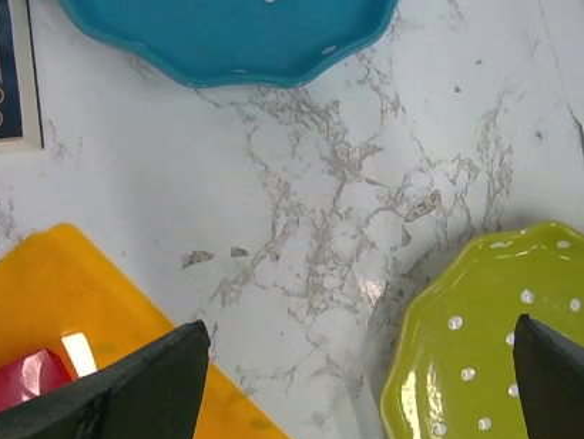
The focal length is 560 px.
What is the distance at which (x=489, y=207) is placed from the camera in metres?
0.319

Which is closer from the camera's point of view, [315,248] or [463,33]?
[315,248]

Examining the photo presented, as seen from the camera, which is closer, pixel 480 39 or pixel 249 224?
pixel 249 224

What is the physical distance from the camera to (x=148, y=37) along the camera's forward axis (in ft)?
0.923

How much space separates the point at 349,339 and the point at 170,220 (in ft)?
0.368

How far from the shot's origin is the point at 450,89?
320 mm

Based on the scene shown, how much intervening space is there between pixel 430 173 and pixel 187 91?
0.450 feet

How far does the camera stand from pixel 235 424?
11.23 inches

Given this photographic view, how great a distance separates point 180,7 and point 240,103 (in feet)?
0.170

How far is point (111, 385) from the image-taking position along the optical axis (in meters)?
0.101

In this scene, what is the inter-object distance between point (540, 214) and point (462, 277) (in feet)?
0.236

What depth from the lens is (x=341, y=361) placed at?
29.7cm

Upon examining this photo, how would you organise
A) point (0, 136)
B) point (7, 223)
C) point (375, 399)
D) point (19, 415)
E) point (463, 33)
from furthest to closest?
1. point (463, 33)
2. point (375, 399)
3. point (7, 223)
4. point (0, 136)
5. point (19, 415)

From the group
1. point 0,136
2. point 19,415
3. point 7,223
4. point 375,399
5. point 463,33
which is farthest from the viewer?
point 463,33

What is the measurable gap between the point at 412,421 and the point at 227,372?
0.102 m

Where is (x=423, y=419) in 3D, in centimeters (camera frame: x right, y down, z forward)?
(7.2, 11.0, 29.3)

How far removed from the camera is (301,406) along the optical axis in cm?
29.2

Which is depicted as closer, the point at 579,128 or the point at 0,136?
the point at 0,136

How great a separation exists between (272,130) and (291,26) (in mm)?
53

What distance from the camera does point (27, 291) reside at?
274 millimetres

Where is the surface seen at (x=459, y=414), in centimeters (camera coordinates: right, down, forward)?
(9.3, 10.9, 29.7)

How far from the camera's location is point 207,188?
0.960ft

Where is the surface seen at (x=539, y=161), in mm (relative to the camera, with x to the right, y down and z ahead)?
(150, -35, 326)
